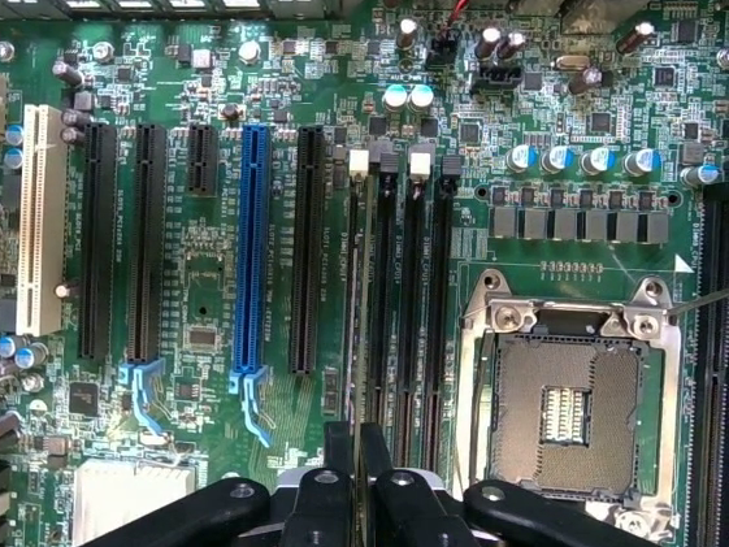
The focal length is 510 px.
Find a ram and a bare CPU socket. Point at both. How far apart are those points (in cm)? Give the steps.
Ram: at (352, 318), depth ≈ 19.1 cm
Bare CPU socket: at (573, 396), depth ≈ 18.3 cm
Offset in the image plane ≈ 8.4 cm
Depth offset = 19.1 - 18.3 = 0.8 cm
Straight-line distance = sqrt(offset in the image plane^2 + depth offset^2) = sqrt(8.4^2 + 0.8^2) = 8.4 cm
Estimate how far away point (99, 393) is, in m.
0.202
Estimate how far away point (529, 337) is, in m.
0.184
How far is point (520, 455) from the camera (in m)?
0.185
